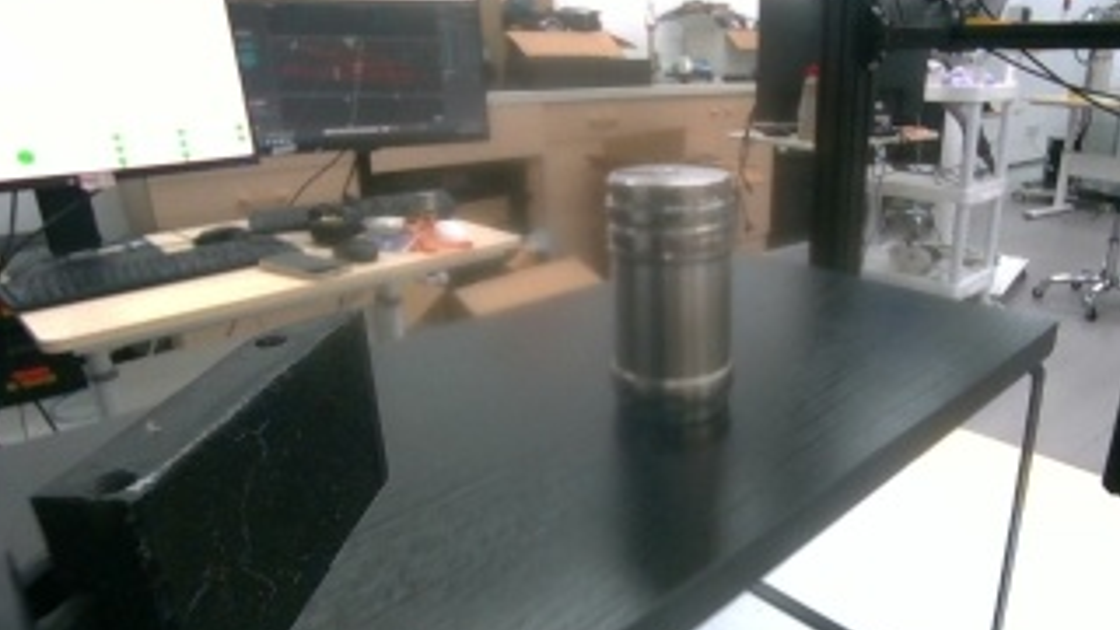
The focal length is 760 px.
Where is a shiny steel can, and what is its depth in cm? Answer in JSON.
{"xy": [673, 201], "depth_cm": 22.4}
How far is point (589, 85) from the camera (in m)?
2.935
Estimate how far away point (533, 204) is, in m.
2.817
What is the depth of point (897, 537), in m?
0.543
